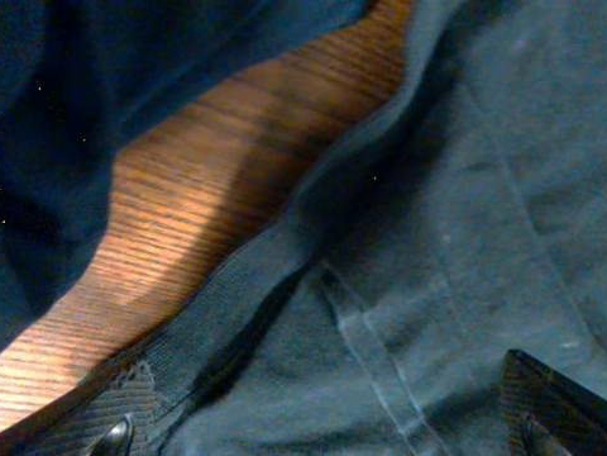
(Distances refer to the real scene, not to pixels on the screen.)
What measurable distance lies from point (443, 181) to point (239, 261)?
5.8 centimetres

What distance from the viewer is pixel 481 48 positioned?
0.347 feet

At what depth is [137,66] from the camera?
70 millimetres

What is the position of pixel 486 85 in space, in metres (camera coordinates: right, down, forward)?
(0.050, -0.039, 0.109)

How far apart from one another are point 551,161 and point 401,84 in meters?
0.058

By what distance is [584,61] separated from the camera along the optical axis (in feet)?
0.379

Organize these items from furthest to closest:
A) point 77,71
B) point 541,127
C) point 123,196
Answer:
point 541,127
point 123,196
point 77,71

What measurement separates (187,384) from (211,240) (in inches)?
1.64

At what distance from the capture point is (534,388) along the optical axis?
77 mm

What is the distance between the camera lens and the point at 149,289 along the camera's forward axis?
4.09 inches

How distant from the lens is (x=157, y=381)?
0.111 m

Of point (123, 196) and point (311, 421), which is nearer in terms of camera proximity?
point (123, 196)

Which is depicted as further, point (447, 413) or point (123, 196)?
point (447, 413)

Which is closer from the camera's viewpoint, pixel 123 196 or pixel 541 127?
pixel 123 196

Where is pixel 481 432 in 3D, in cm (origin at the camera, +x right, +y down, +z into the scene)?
(6.4, 7.4, 14.3)

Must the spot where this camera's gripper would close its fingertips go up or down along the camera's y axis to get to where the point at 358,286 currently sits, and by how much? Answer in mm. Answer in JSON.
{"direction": "up", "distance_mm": 18}

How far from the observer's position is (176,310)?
4.22 inches

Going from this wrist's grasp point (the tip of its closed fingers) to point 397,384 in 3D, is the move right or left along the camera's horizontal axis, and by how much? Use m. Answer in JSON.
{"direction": "right", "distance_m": 0.024}

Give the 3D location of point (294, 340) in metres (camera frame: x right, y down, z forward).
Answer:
(-0.002, 0.031, 0.115)

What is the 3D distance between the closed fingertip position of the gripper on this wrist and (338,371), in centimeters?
2.6

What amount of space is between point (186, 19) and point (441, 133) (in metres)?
0.069

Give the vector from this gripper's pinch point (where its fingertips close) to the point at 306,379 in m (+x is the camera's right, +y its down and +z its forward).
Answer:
(-0.004, 0.009, 0.022)

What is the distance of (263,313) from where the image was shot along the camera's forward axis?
0.375 feet

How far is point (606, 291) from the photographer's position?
0.145m

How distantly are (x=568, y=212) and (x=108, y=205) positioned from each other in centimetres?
13.5

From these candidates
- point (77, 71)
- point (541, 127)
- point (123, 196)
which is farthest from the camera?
point (541, 127)

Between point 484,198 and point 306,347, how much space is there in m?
0.066
